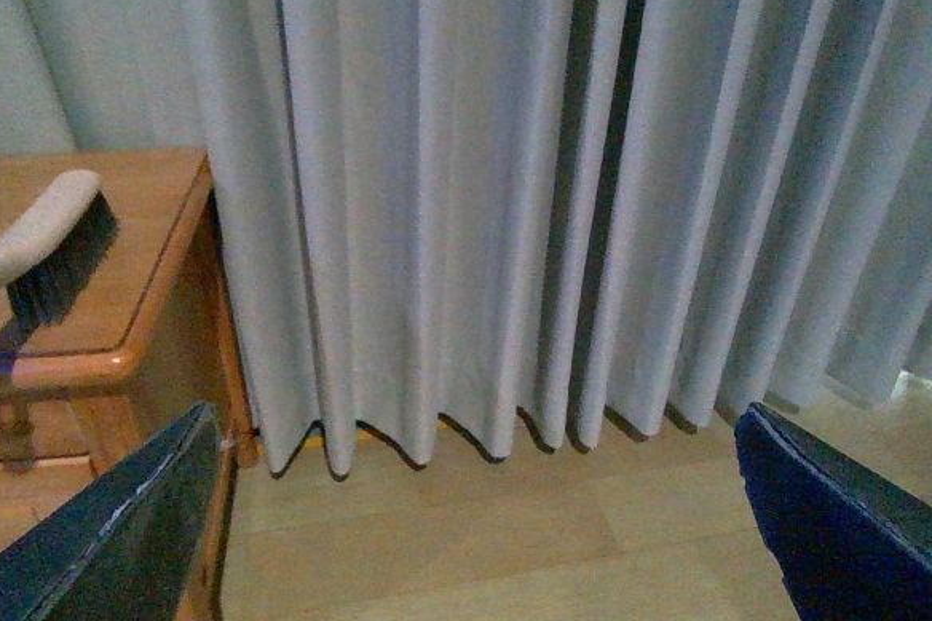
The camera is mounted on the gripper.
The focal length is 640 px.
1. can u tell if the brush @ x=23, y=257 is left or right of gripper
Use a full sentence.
With respect to the fingers, the brush @ x=23, y=257 is located on the left.
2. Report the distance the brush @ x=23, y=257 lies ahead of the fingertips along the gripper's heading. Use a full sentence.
Counting only the direction the gripper points, the brush @ x=23, y=257 is ahead of the jaw tips by 29.1cm.
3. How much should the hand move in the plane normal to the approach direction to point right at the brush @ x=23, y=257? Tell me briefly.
Go 27.1cm left and 12.4cm down.
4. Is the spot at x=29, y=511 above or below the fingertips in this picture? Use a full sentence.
The spot at x=29, y=511 appears below the fingertips in the picture.
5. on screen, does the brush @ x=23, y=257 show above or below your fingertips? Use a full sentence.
The brush @ x=23, y=257 appears above the fingertips in the photo.
